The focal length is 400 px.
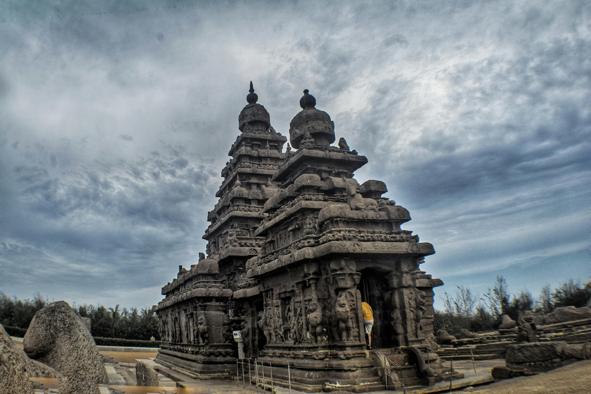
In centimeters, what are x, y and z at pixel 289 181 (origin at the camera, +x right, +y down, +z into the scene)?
(-25, -67, 1730)

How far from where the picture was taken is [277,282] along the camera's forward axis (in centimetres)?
1404

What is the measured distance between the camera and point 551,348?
10.3 meters

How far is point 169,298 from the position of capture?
23.9 m

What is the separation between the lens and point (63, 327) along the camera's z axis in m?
6.47

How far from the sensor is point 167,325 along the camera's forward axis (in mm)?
25453

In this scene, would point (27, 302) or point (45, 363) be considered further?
point (27, 302)

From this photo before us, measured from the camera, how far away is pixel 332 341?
11445mm

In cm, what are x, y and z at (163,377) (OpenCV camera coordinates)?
(-603, 820, 1809)

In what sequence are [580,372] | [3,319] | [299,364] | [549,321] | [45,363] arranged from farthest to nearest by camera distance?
[3,319] > [549,321] > [299,364] > [580,372] > [45,363]

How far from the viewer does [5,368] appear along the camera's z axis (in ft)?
14.5

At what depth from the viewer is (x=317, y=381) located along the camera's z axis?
10.8 m

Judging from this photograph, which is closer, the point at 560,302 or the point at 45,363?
the point at 45,363

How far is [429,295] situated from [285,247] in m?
8.15

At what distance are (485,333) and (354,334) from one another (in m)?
15.9

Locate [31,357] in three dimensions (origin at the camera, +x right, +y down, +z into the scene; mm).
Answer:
(-4407, 2688, 6648)

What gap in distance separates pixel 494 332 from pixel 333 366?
15198mm

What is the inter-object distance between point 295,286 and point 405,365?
12.9 ft

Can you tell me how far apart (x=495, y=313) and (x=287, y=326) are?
2752cm

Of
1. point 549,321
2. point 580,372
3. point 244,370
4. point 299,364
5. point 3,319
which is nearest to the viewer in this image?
point 580,372

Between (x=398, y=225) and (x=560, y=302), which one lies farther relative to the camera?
(x=560, y=302)

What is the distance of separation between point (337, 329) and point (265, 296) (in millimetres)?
4222

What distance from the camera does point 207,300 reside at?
18.8m
